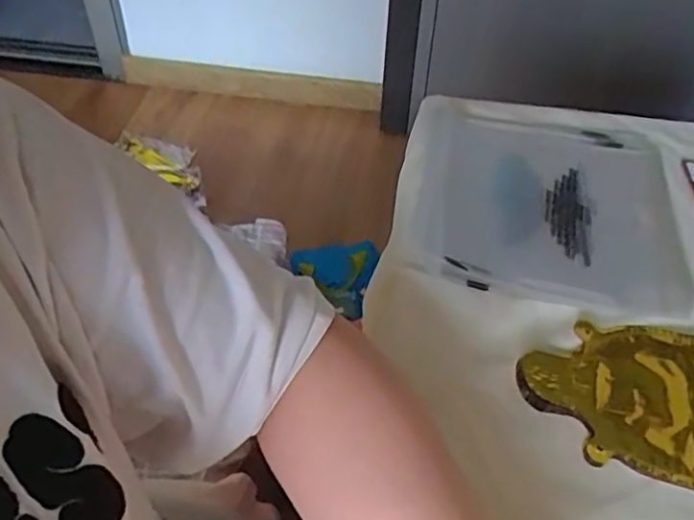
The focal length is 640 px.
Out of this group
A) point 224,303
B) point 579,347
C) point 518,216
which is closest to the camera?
point 224,303

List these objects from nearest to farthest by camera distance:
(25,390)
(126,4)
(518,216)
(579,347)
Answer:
(25,390) → (579,347) → (518,216) → (126,4)

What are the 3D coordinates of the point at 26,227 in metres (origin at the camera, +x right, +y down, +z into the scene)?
(-0.126, -0.013, 0.253)

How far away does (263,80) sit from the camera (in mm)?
2084

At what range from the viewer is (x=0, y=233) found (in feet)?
0.805

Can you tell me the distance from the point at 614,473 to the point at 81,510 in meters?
0.303

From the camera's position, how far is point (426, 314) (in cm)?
47.9

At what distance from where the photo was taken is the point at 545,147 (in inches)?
23.93

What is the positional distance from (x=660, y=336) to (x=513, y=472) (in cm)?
16.4

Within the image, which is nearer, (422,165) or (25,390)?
(25,390)

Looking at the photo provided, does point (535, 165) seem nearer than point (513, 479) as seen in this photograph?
No

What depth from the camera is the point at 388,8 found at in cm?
169.1

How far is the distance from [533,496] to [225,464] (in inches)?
18.53

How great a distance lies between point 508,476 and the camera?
39.1 cm

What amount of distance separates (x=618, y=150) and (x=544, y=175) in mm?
91

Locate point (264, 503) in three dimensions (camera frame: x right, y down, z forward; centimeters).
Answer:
(-9.9, 29.3, 77.9)

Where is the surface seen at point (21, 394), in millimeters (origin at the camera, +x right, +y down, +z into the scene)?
(-124, 51, 247)

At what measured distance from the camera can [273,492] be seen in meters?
0.779

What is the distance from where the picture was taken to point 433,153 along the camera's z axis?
0.598m

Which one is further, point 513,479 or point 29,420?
point 513,479

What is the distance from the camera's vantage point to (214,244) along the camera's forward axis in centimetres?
33.5

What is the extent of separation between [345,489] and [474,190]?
29.8 cm

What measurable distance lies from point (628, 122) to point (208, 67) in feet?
5.479
